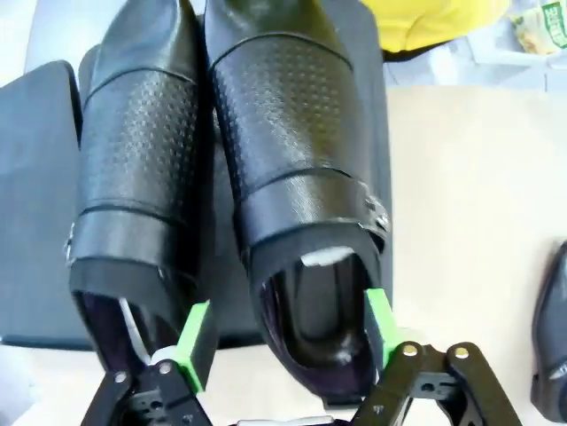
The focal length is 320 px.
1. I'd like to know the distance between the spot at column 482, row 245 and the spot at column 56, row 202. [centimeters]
It comes to 42.0 centimeters.
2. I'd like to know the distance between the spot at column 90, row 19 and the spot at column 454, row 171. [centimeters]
It comes to 164.5 centimeters.
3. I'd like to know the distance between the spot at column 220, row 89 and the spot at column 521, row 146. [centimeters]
It comes to 35.5 centimeters.
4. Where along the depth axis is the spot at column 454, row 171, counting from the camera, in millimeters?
It's roughly 310 millimeters from the lens.
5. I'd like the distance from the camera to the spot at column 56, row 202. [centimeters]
21.0 centimeters.
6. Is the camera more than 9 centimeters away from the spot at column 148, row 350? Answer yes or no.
Yes.
